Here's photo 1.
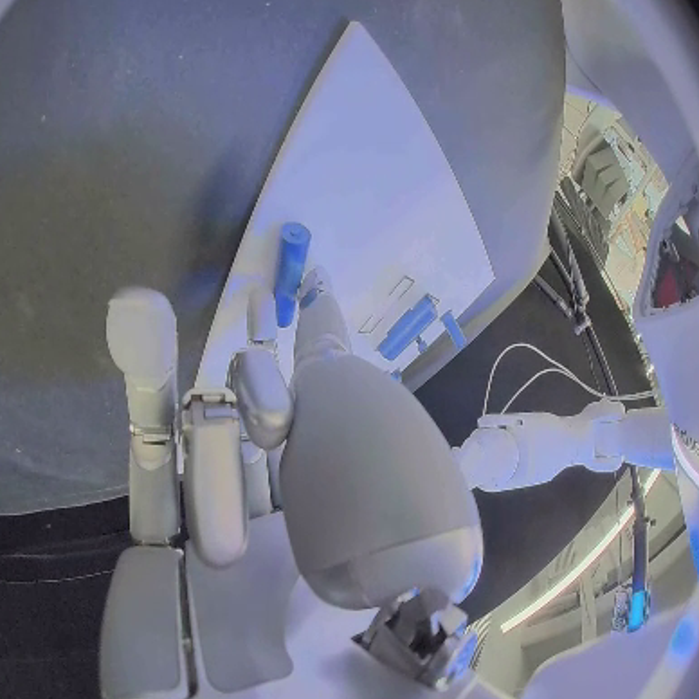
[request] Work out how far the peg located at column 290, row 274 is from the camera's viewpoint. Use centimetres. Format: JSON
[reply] {"result_cm": 11.1}
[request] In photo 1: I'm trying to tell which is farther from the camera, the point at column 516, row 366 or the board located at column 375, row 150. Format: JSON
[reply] {"result": "point at column 516, row 366"}
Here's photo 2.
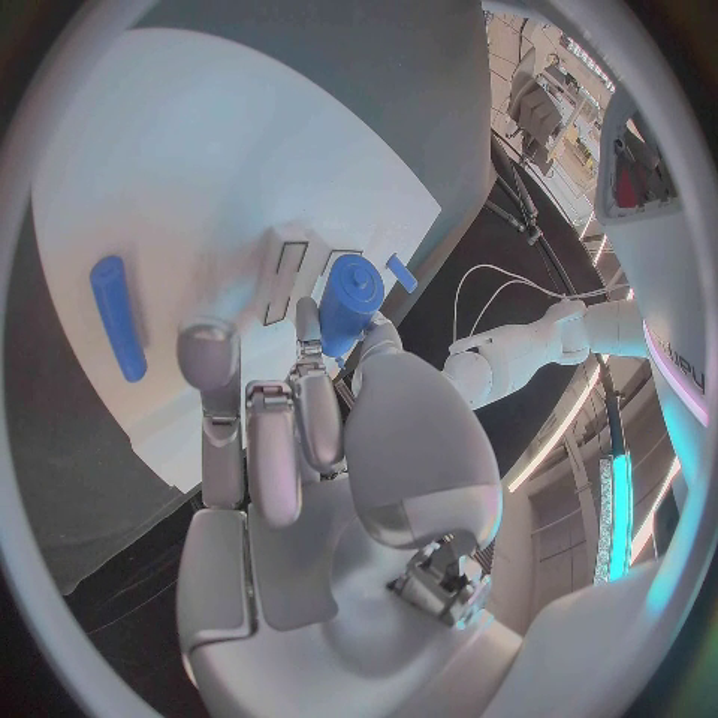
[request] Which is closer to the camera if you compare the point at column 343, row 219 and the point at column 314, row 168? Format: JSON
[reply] {"result": "point at column 314, row 168"}
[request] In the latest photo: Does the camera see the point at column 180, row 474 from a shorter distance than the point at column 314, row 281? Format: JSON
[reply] {"result": false}
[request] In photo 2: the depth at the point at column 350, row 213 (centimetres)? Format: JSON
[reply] {"result_cm": 13.4}
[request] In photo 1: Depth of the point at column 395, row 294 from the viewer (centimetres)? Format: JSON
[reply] {"result_cm": 18.6}
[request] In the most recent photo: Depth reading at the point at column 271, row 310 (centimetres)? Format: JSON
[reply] {"result_cm": 12.6}
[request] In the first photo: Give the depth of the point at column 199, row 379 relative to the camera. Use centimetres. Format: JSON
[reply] {"result_cm": 14.8}
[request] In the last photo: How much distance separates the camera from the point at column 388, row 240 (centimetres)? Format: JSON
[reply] {"result_cm": 20.3}
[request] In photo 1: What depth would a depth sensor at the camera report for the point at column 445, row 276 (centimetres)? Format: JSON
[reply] {"result_cm": 23.9}
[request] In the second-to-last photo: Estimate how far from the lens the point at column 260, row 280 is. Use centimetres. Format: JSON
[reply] {"result_cm": 11.8}
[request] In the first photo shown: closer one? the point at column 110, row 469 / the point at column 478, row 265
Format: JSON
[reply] {"result": "point at column 110, row 469"}
